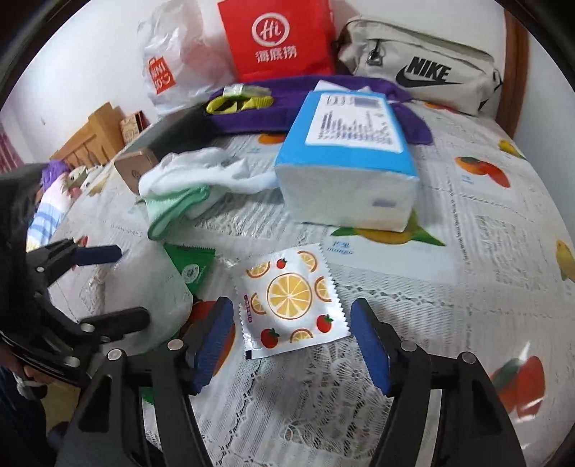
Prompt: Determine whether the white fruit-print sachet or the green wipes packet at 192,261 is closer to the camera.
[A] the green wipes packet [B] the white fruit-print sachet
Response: [B] the white fruit-print sachet

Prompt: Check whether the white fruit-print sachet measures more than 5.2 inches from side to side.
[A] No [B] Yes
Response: [A] No

